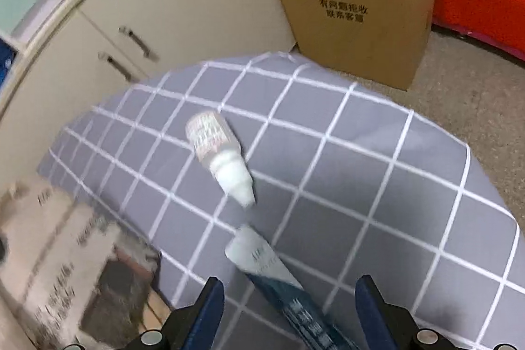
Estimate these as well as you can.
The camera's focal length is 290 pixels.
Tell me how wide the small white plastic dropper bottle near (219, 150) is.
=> 22 millimeters
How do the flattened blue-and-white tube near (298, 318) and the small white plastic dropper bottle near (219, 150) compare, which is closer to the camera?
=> the flattened blue-and-white tube
